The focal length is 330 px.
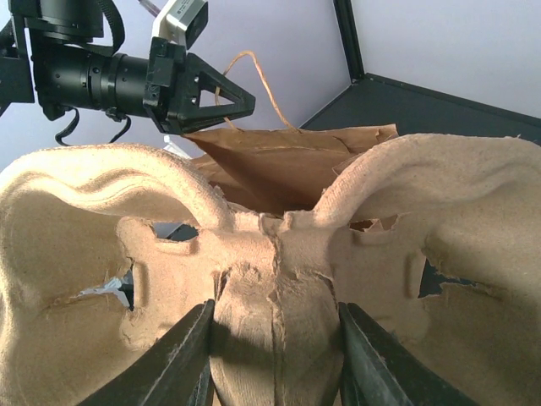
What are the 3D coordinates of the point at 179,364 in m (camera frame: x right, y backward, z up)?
(-0.017, -0.062, -0.030)

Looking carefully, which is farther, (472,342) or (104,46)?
(104,46)

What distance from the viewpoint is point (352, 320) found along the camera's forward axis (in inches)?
3.07

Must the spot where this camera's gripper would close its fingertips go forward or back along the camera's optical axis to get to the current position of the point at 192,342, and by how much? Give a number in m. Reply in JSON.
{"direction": "back", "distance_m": 0.026}

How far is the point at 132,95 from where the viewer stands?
31.5 centimetres

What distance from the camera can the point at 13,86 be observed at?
0.275m

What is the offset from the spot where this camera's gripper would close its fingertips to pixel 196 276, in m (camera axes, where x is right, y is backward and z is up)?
(-0.030, -0.030, 0.006)

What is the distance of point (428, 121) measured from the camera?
0.702 m

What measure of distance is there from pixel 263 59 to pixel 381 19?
290 millimetres

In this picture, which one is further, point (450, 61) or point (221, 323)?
point (450, 61)

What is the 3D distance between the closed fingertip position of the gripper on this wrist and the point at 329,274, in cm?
2.2

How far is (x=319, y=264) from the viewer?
8.5 cm

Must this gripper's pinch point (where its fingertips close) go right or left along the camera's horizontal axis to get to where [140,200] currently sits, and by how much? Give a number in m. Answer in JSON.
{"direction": "left", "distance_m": 0.040}

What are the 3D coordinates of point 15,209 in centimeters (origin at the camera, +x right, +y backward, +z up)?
(-8.2, -10.6, -0.2)

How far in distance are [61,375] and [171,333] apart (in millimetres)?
80

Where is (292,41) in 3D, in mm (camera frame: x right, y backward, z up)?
(61, -782, 388)

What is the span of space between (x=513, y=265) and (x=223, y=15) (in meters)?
0.710

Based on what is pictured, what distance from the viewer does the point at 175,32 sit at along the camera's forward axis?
323 mm

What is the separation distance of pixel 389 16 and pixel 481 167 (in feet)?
2.654

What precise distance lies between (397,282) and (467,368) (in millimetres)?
39

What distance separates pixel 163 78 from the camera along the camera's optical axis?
0.300 meters

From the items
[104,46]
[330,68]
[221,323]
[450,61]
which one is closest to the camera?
[221,323]

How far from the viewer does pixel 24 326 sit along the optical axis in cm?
11.5

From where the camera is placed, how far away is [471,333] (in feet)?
0.418

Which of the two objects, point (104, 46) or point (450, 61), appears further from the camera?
point (450, 61)

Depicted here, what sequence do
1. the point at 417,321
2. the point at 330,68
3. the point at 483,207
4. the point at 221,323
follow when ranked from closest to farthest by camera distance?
the point at 221,323 → the point at 483,207 → the point at 417,321 → the point at 330,68

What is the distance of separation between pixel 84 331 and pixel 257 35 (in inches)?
29.01
